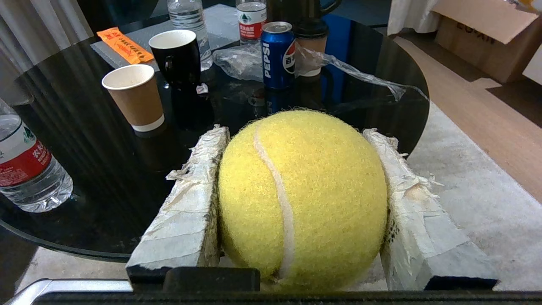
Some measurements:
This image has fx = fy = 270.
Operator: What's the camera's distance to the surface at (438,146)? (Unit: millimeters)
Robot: 1030 millimeters
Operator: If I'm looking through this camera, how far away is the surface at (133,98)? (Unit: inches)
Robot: 17.0 inches
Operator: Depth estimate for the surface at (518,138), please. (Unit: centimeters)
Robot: 105.2 centimeters
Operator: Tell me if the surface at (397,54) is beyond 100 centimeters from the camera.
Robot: nope
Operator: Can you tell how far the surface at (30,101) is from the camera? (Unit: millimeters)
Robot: 578 millimeters
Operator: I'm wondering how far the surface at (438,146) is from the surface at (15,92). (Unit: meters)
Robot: 1.287 meters
